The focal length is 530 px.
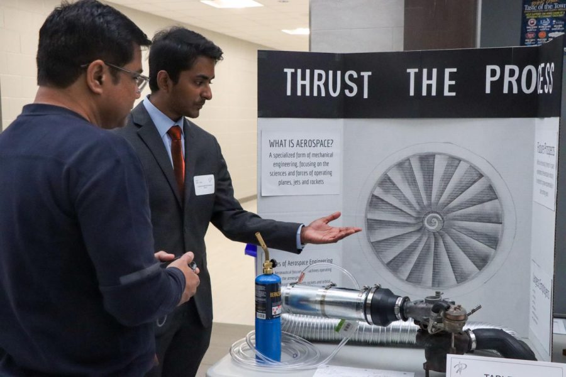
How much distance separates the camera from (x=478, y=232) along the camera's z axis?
161cm

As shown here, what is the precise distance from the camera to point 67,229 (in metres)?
0.88

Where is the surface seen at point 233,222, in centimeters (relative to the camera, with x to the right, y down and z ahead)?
(-16, 11, 170)

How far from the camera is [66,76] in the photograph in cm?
95

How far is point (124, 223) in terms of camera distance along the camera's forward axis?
2.89 ft

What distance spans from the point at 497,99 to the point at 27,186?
51.1 inches

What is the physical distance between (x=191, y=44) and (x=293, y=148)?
439 millimetres

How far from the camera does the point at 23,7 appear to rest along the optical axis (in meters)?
4.43

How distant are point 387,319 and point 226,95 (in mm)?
6996

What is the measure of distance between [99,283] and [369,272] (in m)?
1.00

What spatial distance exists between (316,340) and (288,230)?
33 centimetres

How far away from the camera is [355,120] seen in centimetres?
168

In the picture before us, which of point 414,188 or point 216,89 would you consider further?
point 216,89

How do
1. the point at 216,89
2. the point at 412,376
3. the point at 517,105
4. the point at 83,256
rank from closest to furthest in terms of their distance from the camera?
1. the point at 83,256
2. the point at 412,376
3. the point at 517,105
4. the point at 216,89

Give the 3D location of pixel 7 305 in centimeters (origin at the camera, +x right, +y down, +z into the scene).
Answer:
(-48, 21, 93)

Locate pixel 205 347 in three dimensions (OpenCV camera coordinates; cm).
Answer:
(-25, 51, 170)

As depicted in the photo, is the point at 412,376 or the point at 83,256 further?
the point at 412,376

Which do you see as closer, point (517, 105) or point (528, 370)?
point (528, 370)

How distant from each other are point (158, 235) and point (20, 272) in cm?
61

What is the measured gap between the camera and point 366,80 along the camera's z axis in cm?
165

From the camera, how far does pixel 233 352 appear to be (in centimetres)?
136

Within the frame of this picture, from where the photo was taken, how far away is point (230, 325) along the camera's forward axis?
3.47 metres

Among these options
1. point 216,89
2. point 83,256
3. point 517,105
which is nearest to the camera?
point 83,256
